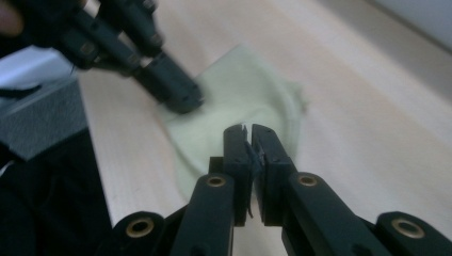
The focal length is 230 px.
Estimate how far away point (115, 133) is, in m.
0.175
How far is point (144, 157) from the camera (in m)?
0.161
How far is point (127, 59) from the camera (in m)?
0.128
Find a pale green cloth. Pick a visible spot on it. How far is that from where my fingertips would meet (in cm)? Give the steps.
Where the fingertips would meet: pixel (243, 141), depth ≈ 11.2 cm
Pale green cloth: pixel (249, 96), depth ≈ 16.2 cm
Ahead = object depth - fingertip depth = 16.2 - 11.2 = 5.0 cm
Right of the fingertips ≈ 0.8 cm
Down from the fingertips ≈ -2.8 cm
Straight-line distance = √(ahead² + right² + down²) = √(5.0² + 0.8² + (-2.8)²) = 5.8 cm
